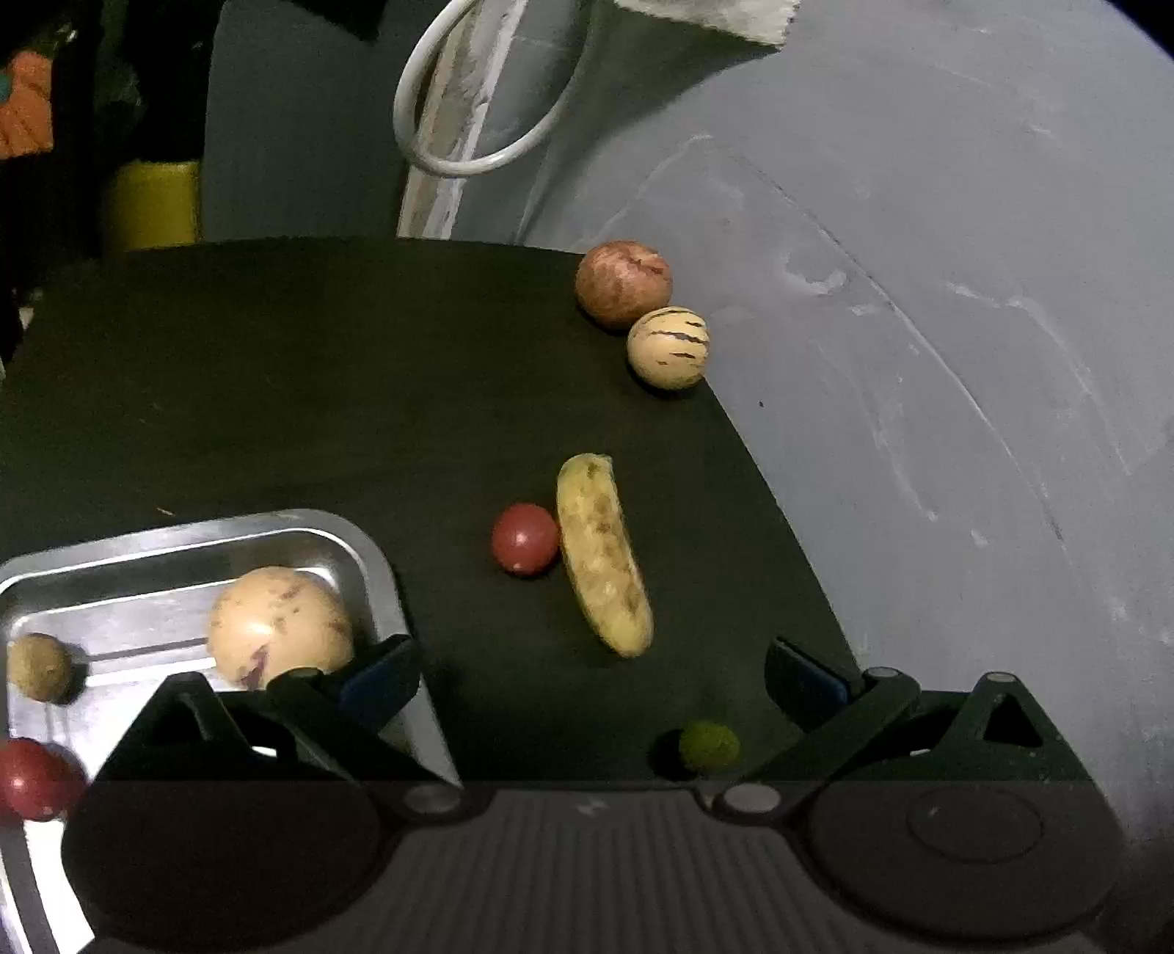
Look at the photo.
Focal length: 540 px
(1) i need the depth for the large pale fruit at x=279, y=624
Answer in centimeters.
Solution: ~14.1cm
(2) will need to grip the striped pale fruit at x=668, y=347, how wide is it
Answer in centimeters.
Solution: ~5.1cm
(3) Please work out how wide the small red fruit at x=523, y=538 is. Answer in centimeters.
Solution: ~2.9cm
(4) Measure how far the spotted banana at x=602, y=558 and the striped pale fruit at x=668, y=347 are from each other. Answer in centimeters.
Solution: ~15.4cm
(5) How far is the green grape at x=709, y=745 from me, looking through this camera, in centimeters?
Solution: ~20.0cm
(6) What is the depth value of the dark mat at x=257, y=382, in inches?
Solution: ~9.4in
